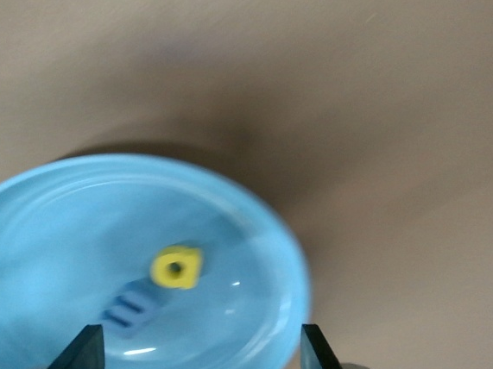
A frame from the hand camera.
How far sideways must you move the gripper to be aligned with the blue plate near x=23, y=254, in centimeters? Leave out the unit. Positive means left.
+9.9
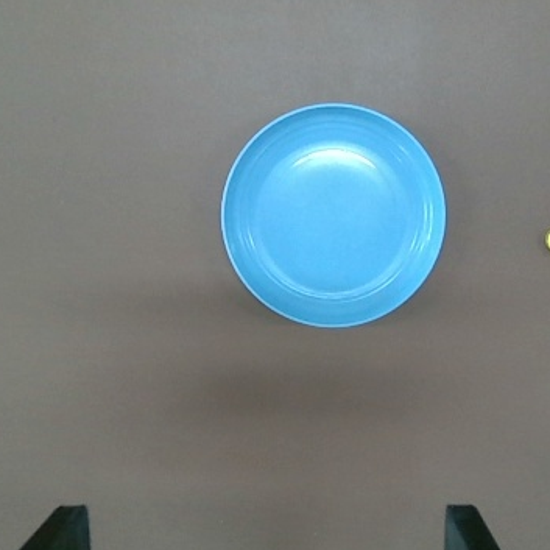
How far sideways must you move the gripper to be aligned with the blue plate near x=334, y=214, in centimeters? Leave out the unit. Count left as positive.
-3.4
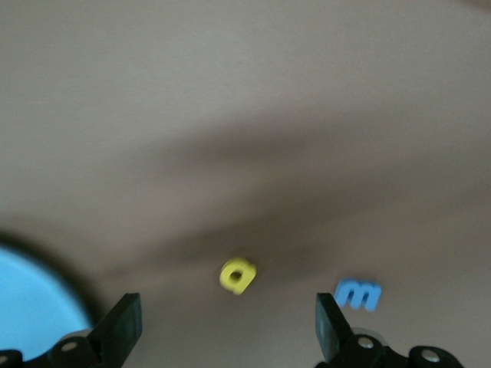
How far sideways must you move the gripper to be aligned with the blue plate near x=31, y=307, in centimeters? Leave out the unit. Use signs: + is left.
+16.2
